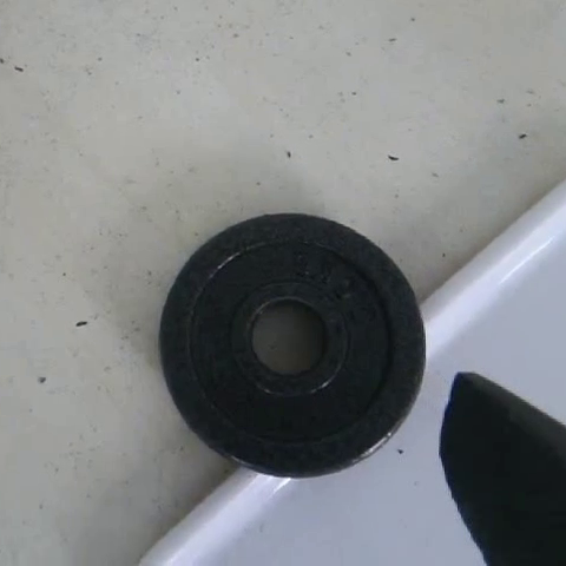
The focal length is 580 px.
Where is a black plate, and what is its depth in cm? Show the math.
Position in the image: (221, 355)
Endpoints: (172, 285), (411, 404)
Span in the image = sqrt((411 - 172)**2 + (404 - 285)**2) = 267 px
Actual span ~ 9.1 cm
Distance from the camera = focal length * actual span / span in the image = 580 * 9.1 / 267 = 19.8 cm
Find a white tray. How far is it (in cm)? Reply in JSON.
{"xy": [397, 508], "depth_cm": 21.2}
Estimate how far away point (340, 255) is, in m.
0.206
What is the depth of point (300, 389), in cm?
19.8
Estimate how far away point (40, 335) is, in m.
0.224
